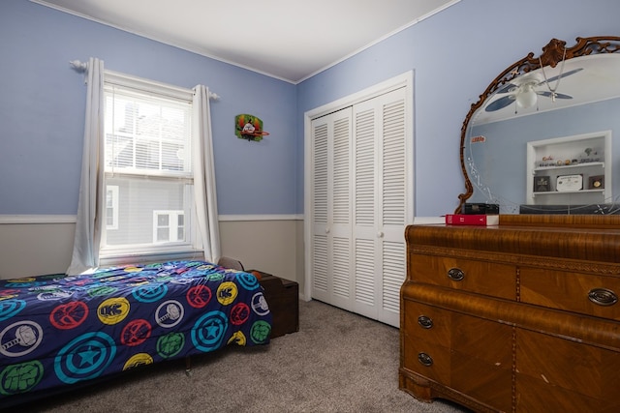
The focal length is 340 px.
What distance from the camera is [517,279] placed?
1.51 metres

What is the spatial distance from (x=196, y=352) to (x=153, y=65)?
2406 millimetres

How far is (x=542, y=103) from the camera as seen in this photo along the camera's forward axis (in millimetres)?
2008

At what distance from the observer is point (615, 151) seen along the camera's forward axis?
68.2 inches

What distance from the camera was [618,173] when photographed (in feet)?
5.68

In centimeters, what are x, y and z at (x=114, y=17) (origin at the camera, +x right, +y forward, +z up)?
(-154, 267, 149)

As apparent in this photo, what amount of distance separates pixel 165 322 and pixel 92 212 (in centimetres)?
116

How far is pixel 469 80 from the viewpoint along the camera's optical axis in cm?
239

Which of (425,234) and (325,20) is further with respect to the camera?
(325,20)

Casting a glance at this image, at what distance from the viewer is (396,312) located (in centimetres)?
287

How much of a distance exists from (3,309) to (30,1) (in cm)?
221

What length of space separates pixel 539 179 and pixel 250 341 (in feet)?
6.87

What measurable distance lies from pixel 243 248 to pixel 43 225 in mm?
1670

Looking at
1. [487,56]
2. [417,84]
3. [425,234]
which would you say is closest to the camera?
[425,234]

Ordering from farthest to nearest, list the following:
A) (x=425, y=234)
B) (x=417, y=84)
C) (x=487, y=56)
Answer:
(x=417, y=84) > (x=487, y=56) > (x=425, y=234)

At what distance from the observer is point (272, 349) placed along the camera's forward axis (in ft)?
7.99

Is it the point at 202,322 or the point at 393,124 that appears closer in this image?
the point at 202,322

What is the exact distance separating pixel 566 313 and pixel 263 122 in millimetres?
3092

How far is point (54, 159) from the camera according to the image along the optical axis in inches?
99.7

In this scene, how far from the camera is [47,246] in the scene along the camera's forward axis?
2516 mm

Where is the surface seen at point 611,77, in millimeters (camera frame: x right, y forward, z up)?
(1584, 1779, 676)

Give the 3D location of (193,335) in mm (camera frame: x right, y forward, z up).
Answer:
(-718, 2086, -793)

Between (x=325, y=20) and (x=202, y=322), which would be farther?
(x=325, y=20)
